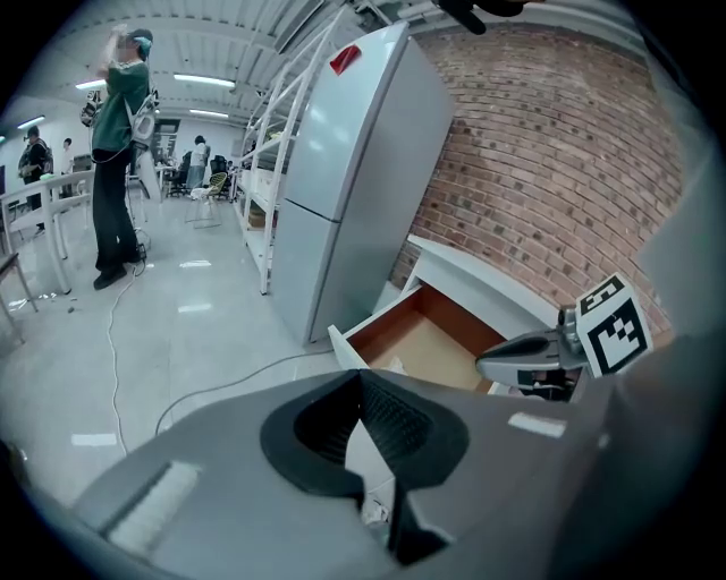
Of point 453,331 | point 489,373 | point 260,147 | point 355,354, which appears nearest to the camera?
point 489,373

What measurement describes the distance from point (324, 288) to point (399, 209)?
512mm

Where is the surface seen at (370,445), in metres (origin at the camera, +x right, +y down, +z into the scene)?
(0.038, 0.655, 0.565)

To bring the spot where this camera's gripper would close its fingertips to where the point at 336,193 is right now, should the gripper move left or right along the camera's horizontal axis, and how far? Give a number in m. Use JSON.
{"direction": "left", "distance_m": 0.091}

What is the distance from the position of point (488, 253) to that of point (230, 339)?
1370 mm

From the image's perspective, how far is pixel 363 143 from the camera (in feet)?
1.480

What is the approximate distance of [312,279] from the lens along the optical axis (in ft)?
2.247

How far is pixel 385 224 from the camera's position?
75.6 centimetres

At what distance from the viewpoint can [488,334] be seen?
36.3cm

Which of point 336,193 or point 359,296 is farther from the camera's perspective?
point 359,296

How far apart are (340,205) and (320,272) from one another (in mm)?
264

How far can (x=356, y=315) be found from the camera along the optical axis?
1061 mm

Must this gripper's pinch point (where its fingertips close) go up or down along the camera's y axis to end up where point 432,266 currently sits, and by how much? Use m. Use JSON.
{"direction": "up", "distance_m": 0.107}

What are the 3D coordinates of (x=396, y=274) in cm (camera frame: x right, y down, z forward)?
(22.9, -9.5, 109.8)

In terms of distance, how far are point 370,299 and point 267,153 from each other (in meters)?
1.607

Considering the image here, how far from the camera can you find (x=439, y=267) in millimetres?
376

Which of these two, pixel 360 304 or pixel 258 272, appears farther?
pixel 258 272

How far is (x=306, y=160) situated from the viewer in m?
0.607

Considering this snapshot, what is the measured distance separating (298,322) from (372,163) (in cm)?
77.7

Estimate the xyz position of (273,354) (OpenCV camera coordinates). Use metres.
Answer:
(-0.445, 0.331, 0.786)

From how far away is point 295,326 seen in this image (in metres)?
0.880

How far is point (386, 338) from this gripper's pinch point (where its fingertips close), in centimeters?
35.8

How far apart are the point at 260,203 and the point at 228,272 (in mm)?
628

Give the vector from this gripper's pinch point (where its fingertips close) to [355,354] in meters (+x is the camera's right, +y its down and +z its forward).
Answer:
(-0.017, 0.052, 0.157)

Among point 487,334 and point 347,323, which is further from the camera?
point 347,323

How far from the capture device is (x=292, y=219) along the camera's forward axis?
737mm

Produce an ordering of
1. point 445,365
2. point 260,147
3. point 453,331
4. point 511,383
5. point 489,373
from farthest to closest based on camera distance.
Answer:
1. point 260,147
2. point 453,331
3. point 445,365
4. point 489,373
5. point 511,383
